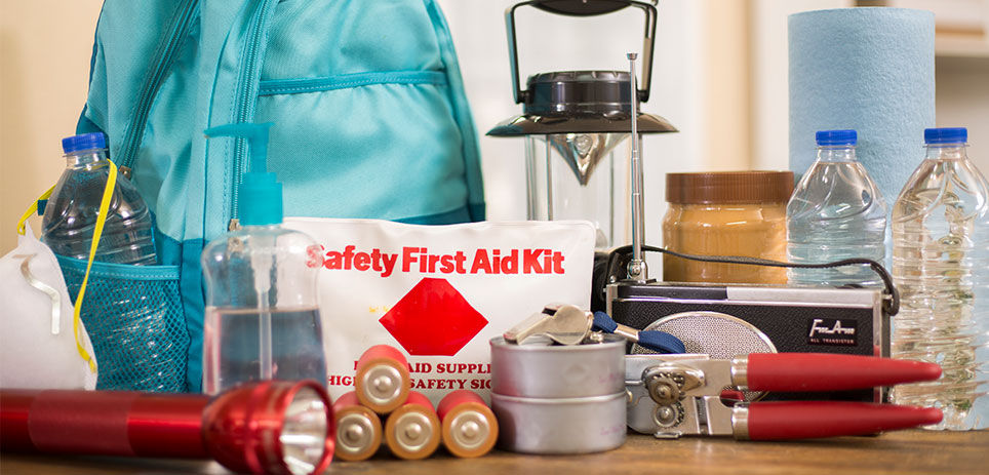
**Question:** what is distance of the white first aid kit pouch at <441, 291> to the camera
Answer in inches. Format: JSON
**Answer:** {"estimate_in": 37.6}

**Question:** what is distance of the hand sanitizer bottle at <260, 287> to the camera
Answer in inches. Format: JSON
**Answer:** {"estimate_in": 36.0}

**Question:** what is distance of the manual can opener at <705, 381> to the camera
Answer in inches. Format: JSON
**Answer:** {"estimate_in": 35.5}

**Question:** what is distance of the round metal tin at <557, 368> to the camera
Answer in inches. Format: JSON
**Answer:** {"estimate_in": 33.6}

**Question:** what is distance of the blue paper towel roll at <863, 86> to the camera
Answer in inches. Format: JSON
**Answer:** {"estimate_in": 42.1}

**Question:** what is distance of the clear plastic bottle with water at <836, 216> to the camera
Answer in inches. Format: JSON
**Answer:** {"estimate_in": 41.8}

